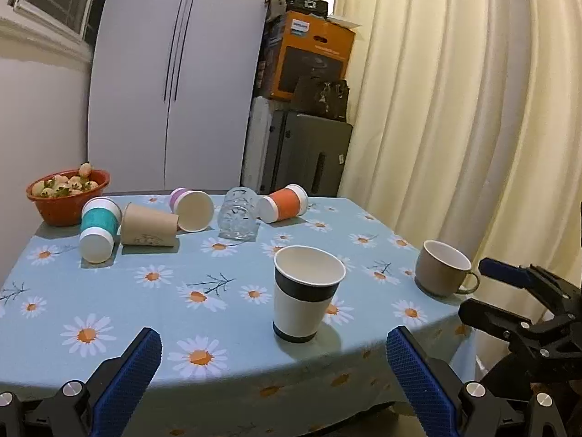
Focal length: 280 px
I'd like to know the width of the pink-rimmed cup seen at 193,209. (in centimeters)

About 8.0 centimeters.

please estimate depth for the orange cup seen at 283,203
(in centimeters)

Depth: 56.3 centimeters.

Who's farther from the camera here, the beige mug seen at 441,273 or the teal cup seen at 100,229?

The beige mug is deeper.

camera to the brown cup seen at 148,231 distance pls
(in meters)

Looks like 0.399 meters.

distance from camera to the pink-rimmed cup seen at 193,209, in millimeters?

The depth is 478 millimeters.

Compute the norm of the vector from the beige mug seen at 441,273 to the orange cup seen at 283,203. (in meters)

Roughly 0.328 meters.

